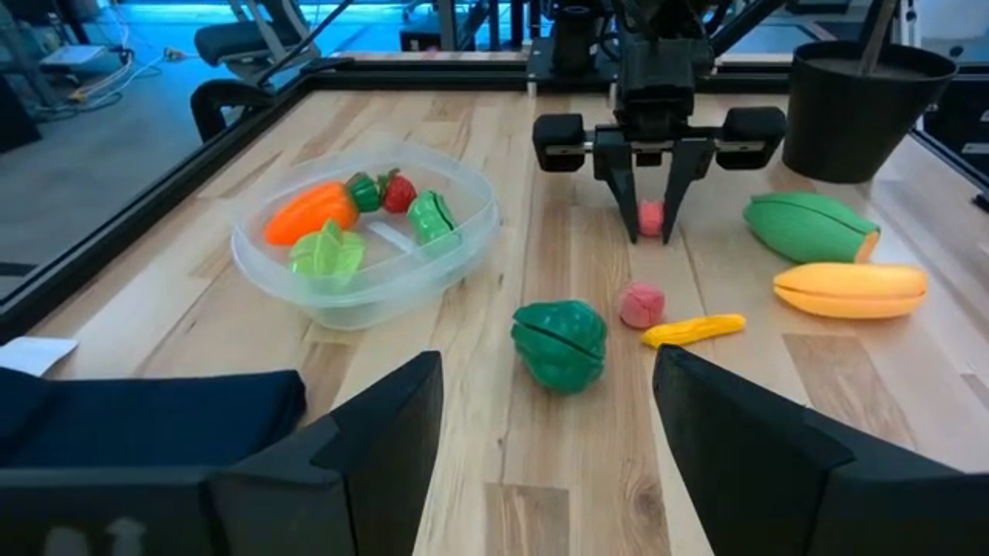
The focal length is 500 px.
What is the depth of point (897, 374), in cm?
28.4
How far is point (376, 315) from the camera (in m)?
0.316
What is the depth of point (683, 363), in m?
0.095
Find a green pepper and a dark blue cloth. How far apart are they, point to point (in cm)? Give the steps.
Green pepper: pixel (558, 329), depth ≈ 26.2 cm
Dark blue cloth: pixel (132, 422), depth ≈ 25.3 cm
Offset in the image plane ≈ 22.4 cm
Depth offset = 26.2 - 25.3 = 0.9 cm
Straight-line distance = √(offset in the image plane² + depth offset²) = √(22.4² + 0.9²) = 22.4 cm
